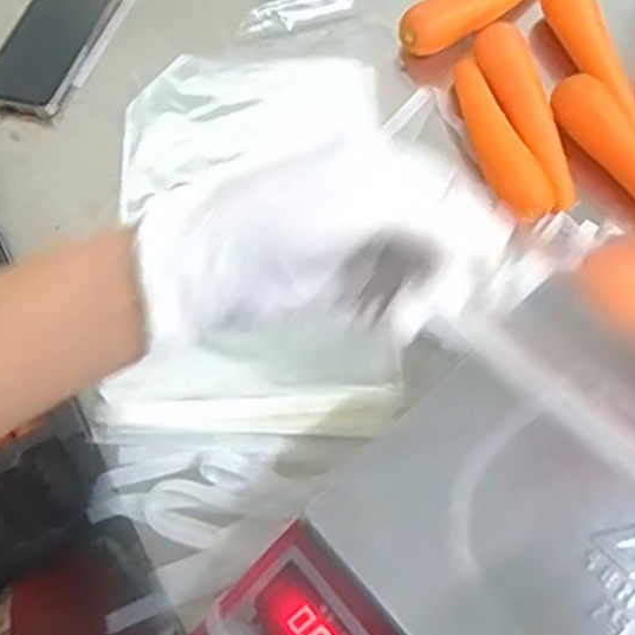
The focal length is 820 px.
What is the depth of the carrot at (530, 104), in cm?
67.7
